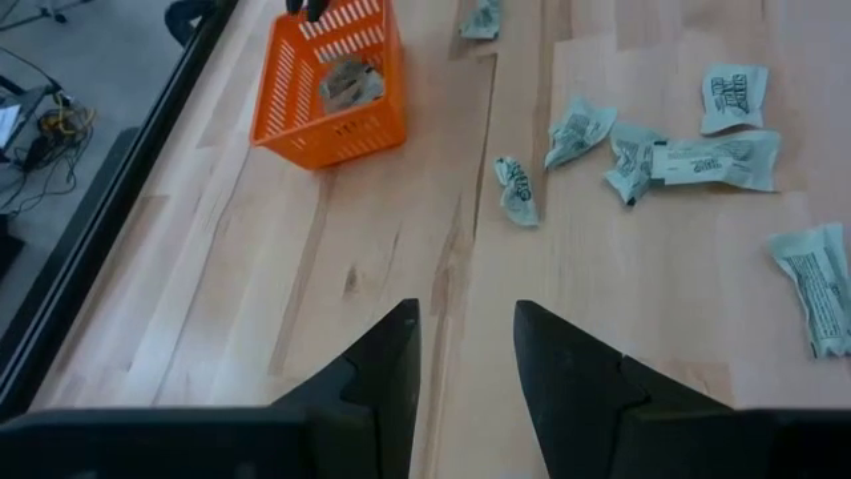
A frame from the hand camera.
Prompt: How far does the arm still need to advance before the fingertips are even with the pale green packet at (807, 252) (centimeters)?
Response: 9.4 cm along the approach axis.

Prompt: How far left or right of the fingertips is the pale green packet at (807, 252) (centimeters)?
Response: Approximately 17.0 cm right.

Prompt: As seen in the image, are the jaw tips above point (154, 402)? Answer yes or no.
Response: Yes.

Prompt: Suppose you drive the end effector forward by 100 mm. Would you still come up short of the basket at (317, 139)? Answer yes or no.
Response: Yes

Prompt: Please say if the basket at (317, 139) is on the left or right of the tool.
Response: Left, I think.

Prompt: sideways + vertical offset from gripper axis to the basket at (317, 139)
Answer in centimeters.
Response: It's 9.2 cm left and 2.0 cm up in the gripper's frame.

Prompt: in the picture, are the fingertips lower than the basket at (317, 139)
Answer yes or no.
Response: Yes.

